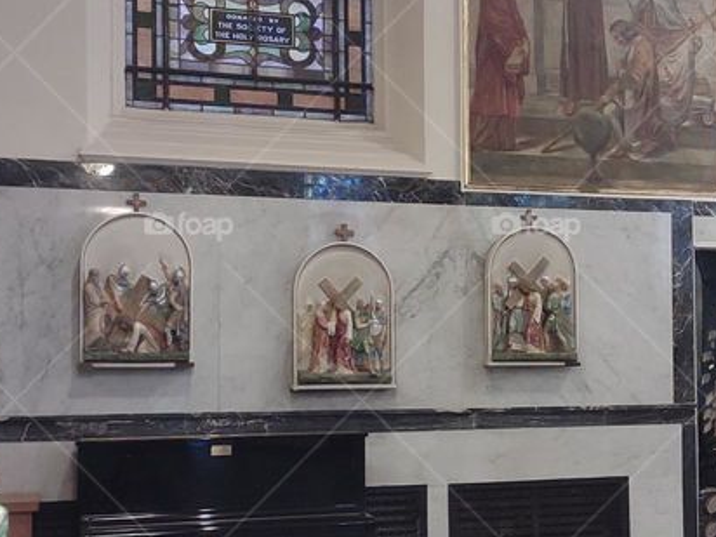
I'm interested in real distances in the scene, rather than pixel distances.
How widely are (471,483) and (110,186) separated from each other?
2945 mm

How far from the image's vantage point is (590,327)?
852cm

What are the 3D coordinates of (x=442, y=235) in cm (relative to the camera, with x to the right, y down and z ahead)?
(56, -22, 836)

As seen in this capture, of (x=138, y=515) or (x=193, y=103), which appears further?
(x=193, y=103)

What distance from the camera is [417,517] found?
26.6ft

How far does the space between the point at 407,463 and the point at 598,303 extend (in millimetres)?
1731

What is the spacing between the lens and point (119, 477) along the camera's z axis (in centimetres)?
714

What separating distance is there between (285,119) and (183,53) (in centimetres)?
79

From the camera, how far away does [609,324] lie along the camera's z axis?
8562mm

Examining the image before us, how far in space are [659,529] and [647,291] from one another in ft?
5.41

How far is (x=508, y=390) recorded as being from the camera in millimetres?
8332

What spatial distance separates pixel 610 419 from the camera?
27.8 feet

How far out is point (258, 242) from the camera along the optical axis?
809 cm

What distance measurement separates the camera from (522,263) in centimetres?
843

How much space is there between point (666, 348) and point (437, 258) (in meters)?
1.76

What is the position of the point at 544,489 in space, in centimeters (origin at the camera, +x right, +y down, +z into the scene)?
(125, 148, 834)

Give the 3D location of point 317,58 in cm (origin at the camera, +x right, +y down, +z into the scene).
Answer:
(-27, -144, 889)

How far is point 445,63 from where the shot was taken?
849cm

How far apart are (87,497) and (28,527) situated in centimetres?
37
